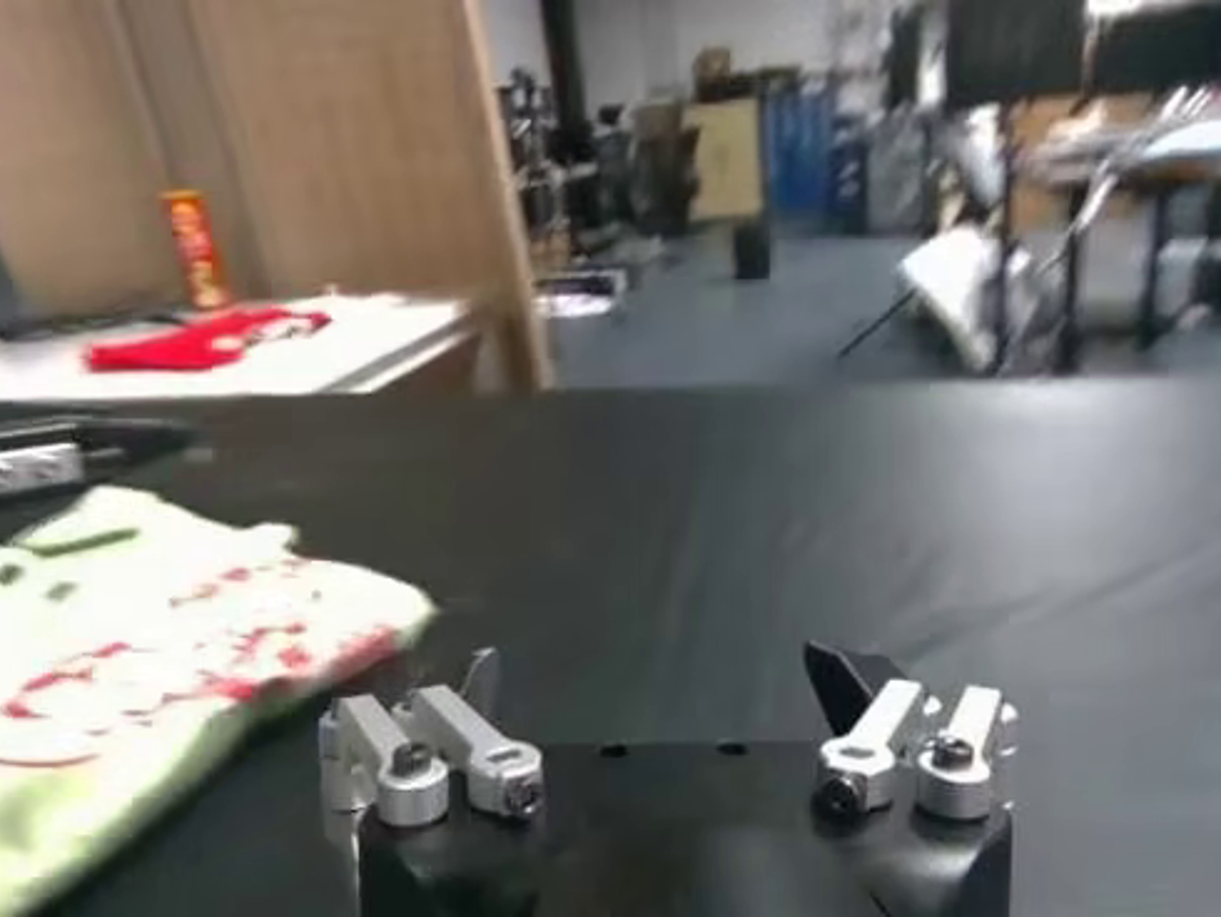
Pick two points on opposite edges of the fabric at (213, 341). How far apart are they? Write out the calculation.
Physical size ~ 29.7 cm
Opposite edges: (95, 371), (325, 314)
Size in the image = sqrt((325 - 95)**2 + (371 - 314)**2) = 237 px
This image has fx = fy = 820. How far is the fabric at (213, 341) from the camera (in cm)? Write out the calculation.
Distance from the camera = focal length * physical size / size in the image = 820 * 29.7 / 237 = 102.8 cm
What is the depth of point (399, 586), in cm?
38.2
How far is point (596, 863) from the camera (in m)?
0.132
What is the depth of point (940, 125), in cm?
327.1
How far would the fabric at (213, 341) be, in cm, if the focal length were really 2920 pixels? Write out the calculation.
Distance from the camera = focal length * physical size / size in the image = 2920 * 29.7 / 237 = 365.9 cm
